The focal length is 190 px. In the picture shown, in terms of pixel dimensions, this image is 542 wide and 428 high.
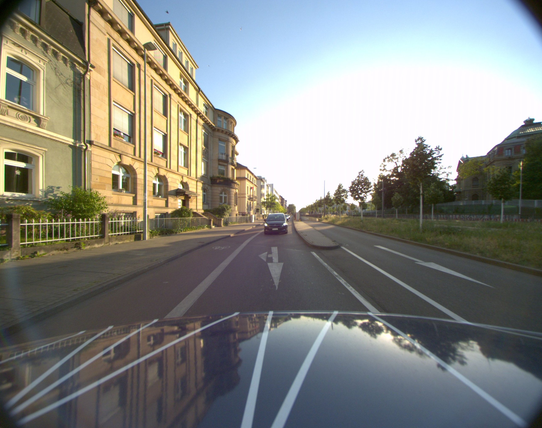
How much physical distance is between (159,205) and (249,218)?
1770 centimetres

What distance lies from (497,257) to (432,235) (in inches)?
160

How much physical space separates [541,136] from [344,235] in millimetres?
58126

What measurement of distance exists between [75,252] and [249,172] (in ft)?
143

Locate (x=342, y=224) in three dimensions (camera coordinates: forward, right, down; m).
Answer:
(22.38, 8.44, 1.24)

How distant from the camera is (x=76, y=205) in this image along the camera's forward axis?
10.0 m

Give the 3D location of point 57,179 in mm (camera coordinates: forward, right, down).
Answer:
(9474, -10496, -1691)

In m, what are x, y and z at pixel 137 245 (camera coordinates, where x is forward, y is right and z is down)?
(9.23, -6.42, 1.49)

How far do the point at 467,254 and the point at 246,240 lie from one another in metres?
10.1

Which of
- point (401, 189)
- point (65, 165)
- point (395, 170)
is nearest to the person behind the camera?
point (65, 165)

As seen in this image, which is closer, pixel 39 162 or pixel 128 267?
pixel 128 267

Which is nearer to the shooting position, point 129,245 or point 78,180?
point 129,245

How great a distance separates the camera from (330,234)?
1422 centimetres

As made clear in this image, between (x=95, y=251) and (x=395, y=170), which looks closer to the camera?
(x=95, y=251)

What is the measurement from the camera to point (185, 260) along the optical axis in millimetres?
7154

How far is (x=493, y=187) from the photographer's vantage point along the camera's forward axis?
20292mm

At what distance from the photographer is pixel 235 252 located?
27.4 feet

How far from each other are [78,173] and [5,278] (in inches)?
312

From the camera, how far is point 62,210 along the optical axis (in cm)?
903

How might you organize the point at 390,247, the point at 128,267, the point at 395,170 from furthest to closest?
the point at 395,170 → the point at 390,247 → the point at 128,267

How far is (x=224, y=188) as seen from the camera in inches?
1083

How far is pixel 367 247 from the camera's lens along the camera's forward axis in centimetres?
873

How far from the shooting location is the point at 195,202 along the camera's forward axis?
73.6ft
